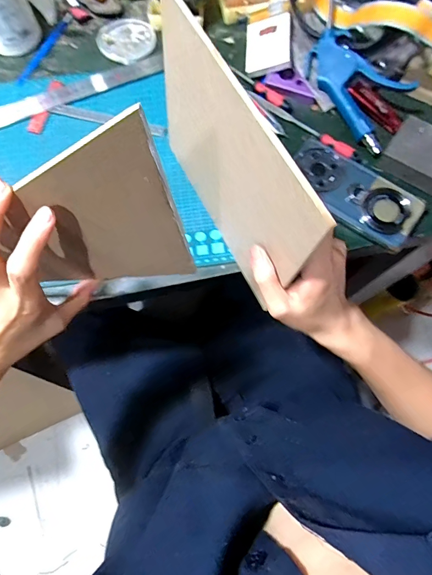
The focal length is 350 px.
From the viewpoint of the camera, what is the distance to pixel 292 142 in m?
0.435

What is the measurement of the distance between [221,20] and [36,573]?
4.474ft

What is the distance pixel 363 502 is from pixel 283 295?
0.160 metres

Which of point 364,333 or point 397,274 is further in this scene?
point 397,274

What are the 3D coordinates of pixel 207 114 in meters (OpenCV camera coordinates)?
(-0.007, -0.147, 0.302)

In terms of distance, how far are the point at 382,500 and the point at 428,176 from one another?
1.147 feet

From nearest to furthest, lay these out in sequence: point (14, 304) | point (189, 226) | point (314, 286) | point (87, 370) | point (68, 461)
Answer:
point (14, 304) < point (314, 286) < point (189, 226) < point (87, 370) < point (68, 461)

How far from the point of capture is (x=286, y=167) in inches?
8.96

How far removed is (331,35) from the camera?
45.1 centimetres

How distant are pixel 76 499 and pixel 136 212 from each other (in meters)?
1.086

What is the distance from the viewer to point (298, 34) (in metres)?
0.474

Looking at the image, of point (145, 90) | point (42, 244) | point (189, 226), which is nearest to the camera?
point (42, 244)

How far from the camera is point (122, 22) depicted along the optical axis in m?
0.510

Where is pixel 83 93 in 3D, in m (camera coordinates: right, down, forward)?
(-0.177, -0.260, 0.473)

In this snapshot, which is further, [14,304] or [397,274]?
[397,274]

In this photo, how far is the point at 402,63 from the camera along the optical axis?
459 millimetres

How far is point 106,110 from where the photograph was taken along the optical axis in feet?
1.516

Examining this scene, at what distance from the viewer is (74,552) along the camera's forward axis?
0.984 meters

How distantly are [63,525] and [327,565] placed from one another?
108.6 cm

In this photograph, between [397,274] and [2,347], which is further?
[397,274]

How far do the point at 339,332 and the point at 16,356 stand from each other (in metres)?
0.290

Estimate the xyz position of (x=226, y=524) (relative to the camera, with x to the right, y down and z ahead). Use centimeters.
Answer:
(0.6, 14.7, 22.0)

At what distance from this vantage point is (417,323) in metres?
1.215
